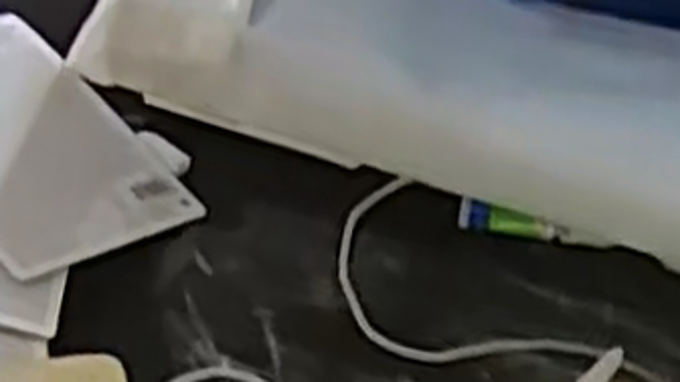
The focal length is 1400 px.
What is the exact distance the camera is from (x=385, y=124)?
552 millimetres

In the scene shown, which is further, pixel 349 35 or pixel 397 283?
pixel 397 283

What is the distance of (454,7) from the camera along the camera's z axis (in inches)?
22.01

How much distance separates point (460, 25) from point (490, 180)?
63mm

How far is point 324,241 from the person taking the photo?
68.4cm

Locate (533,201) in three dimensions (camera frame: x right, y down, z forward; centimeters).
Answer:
(7.6, 0.4, 56.0)

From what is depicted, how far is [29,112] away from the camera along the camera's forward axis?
27.31 inches

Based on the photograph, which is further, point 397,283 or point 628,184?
point 397,283

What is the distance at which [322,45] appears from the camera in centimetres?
54.7

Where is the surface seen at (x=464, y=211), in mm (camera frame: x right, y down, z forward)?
(62, 10, 700)

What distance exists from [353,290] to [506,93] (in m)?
0.160

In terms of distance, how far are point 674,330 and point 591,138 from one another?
18.7cm

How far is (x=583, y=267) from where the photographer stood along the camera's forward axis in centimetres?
70.9

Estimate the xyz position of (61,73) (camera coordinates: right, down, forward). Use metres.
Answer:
(-0.144, -0.061, 0.718)

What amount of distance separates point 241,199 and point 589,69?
0.211 meters

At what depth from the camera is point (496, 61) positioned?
0.548 m

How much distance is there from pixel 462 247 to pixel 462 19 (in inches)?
6.79

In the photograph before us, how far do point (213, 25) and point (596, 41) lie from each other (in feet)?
0.497

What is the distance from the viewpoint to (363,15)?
0.554m

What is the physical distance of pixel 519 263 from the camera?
0.707 metres
